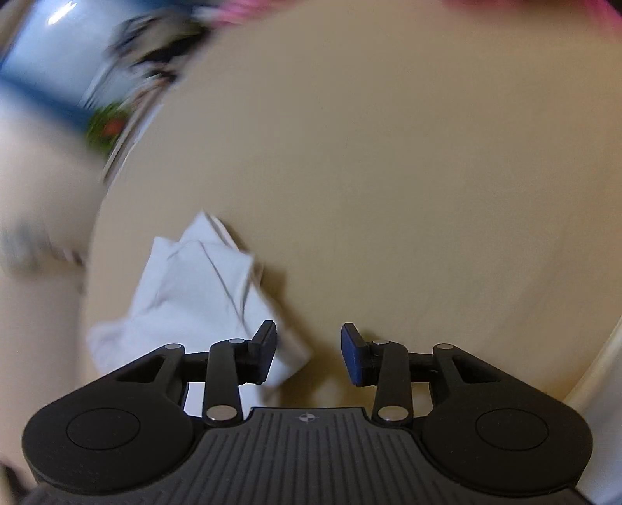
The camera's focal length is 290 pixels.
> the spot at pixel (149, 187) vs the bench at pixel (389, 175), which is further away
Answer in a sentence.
That's the spot at pixel (149, 187).
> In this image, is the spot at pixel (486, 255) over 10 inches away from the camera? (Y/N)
N
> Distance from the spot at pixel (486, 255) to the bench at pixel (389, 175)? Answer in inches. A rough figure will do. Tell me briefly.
Somewhere around 4 inches.
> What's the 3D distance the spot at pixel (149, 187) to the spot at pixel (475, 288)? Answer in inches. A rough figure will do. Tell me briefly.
approx 31 inches
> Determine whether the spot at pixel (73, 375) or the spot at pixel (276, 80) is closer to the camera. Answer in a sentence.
That's the spot at pixel (276, 80).
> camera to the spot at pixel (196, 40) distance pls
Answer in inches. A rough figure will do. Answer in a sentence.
That's 58 inches.
